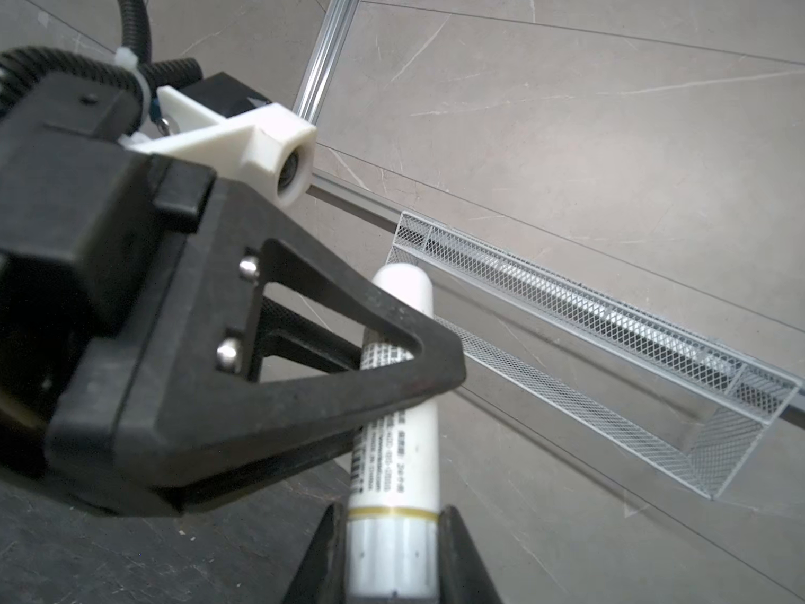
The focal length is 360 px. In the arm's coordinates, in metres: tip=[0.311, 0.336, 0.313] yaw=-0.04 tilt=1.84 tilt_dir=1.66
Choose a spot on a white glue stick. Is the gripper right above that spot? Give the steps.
White glue stick: pixel (397, 440)
Where the gripper would land: (391, 522)
Error right in the image ≈ -0.007 m
Error up in the image ≈ 0.002 m
Image right, in the arm's axes = (cos(yaw), sin(yaw)) = (cos(-0.04), sin(-0.04)) = (0.999, -0.040)
Image up, in the arm's axes = (-sin(yaw), cos(yaw)) = (0.040, 0.999)
Move = error right × image right + error up × image up = -0.007 × (0.999, -0.040) + 0.002 × (0.040, 0.999) = (-0.007, 0.002) m
New position = tip + move = (0.311, 0.336) + (-0.007, 0.002) = (0.304, 0.338) m
Length of the move = √((-0.007)² + 0.002²) = 0.007 m
Lined up (within 0.02 m)? 0.007 < 0.02, so yes
